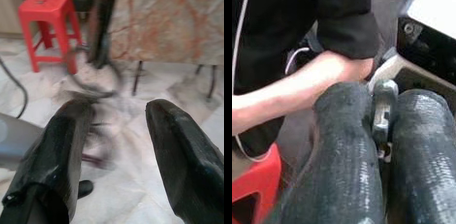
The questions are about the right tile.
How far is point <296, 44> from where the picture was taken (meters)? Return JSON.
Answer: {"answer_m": 0.615}
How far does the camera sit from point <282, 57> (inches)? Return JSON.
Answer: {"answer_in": 24.0}
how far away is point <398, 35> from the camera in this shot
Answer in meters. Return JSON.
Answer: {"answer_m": 0.158}
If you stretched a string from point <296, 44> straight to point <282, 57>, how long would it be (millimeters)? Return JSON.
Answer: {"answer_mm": 30}
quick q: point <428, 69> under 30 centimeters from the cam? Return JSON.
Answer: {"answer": true}
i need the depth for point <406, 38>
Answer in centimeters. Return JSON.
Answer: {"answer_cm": 15.7}
